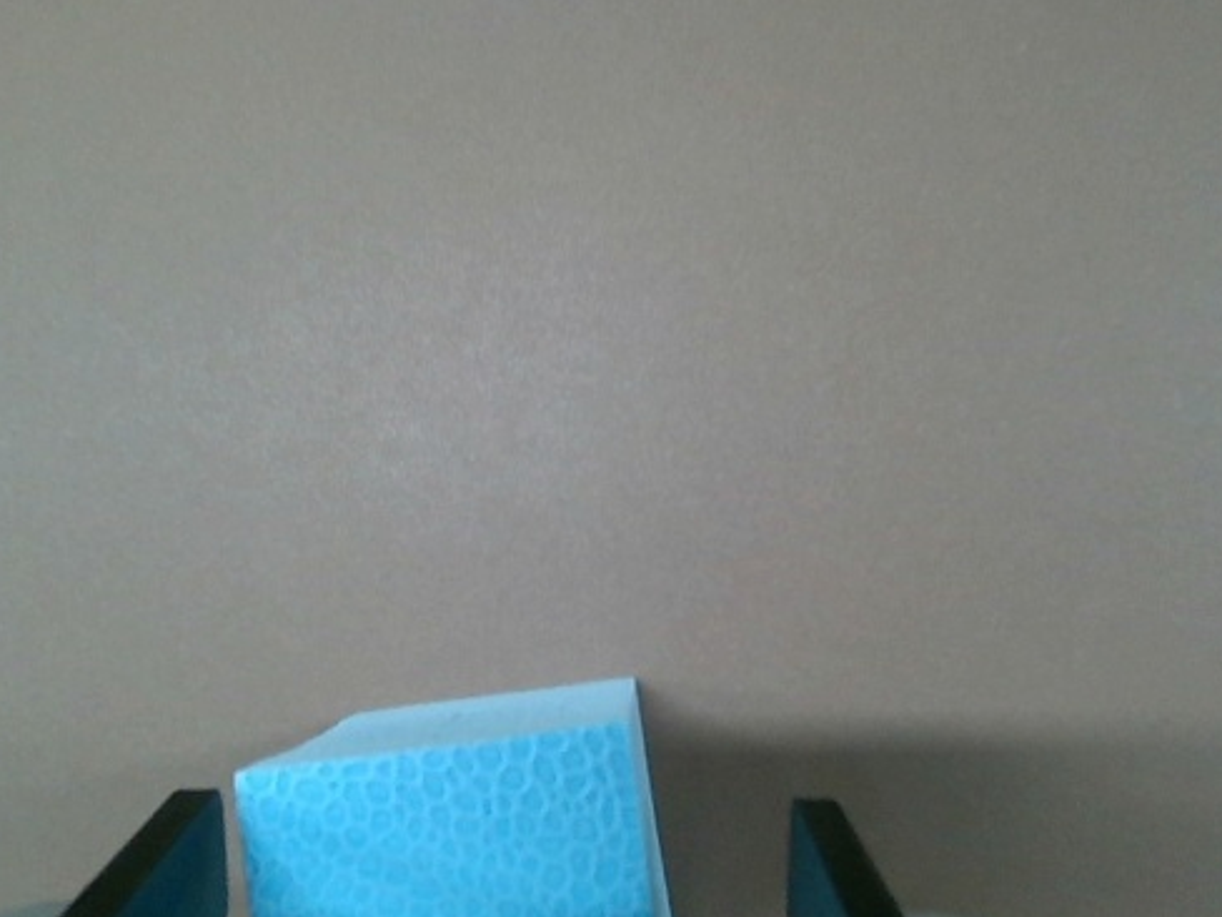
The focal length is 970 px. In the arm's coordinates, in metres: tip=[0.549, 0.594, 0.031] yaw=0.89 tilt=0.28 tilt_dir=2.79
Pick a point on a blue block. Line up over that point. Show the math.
Blue block: pixel (454, 863)
Where the gripper would land: (516, 817)
Offset right in the picture: about -0.004 m
Offset up in the picture: about 0.000 m
Picture right, in the arm's axes = (cos(yaw), sin(yaw)) = (cos(0.89), sin(0.89)) = (0.629, 0.777)
Picture up, in the arm's axes = (-sin(yaw), cos(yaw)) = (-0.777, 0.629)
Move = offset right * picture right + offset up * picture up = -0.004 * (0.629, 0.777) + 0.000 * (-0.777, 0.629) = (-0.003, -0.003) m
Target = tip + move = (0.549, 0.594) + (-0.003, -0.003) = (0.546, 0.591) m
Distance to move = sqrt((-0.003)^2 + (-0.003)^2) = 0.004 m
Lined up to begin with (within 0.02 m)? 0.004 < 0.02, so yes
